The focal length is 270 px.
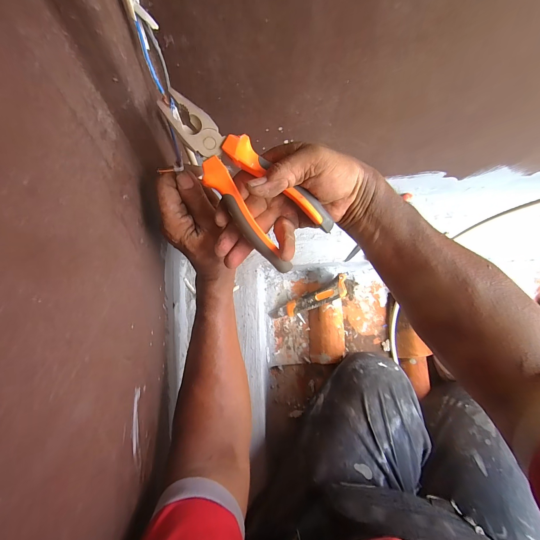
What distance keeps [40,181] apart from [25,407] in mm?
127

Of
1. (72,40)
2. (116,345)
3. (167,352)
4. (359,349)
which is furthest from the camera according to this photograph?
(359,349)

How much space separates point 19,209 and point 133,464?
254 mm

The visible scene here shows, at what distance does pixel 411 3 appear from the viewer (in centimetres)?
22.6

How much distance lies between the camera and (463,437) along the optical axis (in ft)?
1.398

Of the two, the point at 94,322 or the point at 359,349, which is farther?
the point at 359,349

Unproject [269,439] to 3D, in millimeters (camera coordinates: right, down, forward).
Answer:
(0, 333, 520)

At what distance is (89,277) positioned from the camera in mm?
205

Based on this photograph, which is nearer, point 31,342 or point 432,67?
point 31,342

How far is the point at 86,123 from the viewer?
0.204 m

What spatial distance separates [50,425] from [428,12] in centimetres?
42.7

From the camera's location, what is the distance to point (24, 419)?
141 mm

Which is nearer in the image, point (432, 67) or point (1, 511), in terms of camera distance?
point (1, 511)

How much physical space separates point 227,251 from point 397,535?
346 millimetres

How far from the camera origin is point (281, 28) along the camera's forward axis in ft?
0.783

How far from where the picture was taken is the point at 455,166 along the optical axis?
44.0 cm

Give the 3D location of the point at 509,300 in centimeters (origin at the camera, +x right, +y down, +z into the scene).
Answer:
(20.6, 2.6, 22.9)

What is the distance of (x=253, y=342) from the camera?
0.478 m

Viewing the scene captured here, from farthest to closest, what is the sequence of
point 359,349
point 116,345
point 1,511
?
1. point 359,349
2. point 116,345
3. point 1,511

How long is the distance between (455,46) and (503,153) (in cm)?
25.0

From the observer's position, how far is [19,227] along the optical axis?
0.470ft

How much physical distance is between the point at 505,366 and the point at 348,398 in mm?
241

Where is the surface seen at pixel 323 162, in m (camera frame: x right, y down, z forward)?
(0.047, -0.095, 0.236)
